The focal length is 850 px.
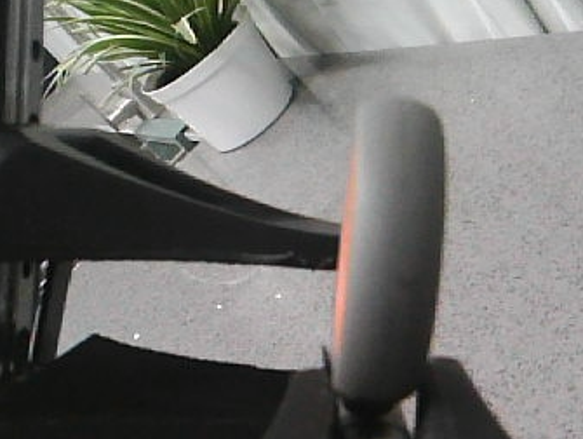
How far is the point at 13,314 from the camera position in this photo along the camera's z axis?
0.619 feet

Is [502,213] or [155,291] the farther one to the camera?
[155,291]

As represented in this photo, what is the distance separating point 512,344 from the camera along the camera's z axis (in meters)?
0.560

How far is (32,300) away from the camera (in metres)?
0.199

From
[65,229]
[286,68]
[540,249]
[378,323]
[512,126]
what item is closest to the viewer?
[378,323]

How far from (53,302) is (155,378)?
0.129 feet

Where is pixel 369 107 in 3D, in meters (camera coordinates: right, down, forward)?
(0.009, -0.013, 0.099)

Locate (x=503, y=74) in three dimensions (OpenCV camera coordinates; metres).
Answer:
(0.215, -0.148, 0.847)

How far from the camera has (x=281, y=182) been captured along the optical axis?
40.11 inches

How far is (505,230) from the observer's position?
25.82 inches

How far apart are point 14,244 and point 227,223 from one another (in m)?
0.042

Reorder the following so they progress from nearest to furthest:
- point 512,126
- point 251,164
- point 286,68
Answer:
point 512,126 < point 251,164 < point 286,68

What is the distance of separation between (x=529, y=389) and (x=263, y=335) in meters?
0.316

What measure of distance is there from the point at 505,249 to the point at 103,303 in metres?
0.608

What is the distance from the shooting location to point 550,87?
2.518 feet

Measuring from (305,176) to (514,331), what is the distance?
451mm

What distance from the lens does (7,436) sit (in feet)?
0.595

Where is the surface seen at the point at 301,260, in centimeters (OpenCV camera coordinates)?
(0.2, 0.9, 19.1)

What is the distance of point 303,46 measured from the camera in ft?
4.099

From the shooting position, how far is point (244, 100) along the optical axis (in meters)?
1.151

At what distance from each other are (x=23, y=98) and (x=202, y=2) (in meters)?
0.973

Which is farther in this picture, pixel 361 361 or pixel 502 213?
pixel 502 213

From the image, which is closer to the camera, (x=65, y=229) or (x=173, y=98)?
(x=65, y=229)
